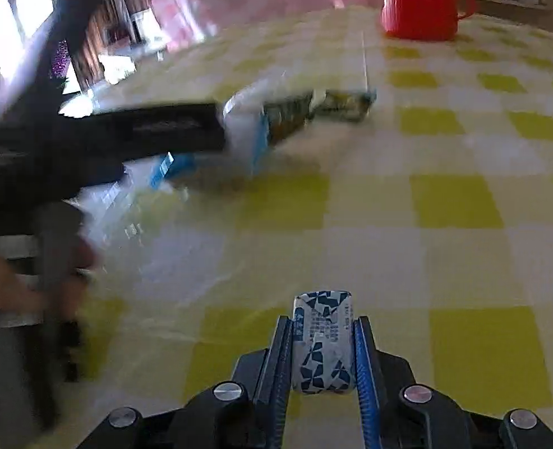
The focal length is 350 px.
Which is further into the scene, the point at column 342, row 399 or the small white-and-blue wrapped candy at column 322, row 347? the point at column 342, row 399
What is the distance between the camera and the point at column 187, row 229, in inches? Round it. about 9 in
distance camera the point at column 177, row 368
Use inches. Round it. about 6 in
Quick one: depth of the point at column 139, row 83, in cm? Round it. about 58 cm
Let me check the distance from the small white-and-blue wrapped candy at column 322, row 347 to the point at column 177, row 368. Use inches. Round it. about 4 in
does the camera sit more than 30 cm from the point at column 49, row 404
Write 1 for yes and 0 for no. 0
